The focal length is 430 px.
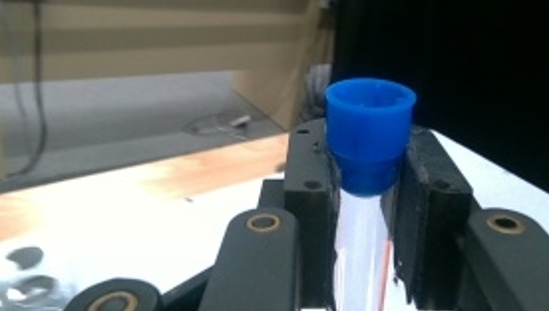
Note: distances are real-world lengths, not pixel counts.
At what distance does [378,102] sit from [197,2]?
1591 millimetres

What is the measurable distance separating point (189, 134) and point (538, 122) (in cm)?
136.7

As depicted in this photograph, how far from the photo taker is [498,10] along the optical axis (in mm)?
1130

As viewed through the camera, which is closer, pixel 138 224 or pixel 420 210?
pixel 420 210

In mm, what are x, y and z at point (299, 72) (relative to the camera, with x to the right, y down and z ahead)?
(116, -371, 1935)

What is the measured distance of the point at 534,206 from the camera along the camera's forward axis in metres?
0.479

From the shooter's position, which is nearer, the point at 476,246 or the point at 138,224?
the point at 476,246

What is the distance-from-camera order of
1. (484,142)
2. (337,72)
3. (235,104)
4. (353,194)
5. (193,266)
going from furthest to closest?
(235,104), (337,72), (484,142), (193,266), (353,194)

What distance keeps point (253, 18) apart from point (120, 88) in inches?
35.65

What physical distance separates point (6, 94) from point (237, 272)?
5.431ft

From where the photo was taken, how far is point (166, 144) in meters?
1.833

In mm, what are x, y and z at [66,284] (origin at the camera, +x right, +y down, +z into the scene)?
(-100, 62, 219)

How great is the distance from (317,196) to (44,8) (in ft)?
4.843

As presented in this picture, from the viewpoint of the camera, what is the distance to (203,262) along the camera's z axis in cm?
34.4

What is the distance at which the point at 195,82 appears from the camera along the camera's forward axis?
8.133 feet

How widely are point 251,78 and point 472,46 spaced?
1.258 meters

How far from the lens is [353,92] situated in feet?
0.309

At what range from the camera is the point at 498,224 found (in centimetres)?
7.1

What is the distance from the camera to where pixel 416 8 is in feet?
4.404

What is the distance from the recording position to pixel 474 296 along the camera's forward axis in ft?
0.235

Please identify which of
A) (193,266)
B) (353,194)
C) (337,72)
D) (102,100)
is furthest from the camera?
(102,100)

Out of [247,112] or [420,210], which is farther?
[247,112]

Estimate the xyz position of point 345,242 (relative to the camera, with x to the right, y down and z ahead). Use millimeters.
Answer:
(16, 19, 93)
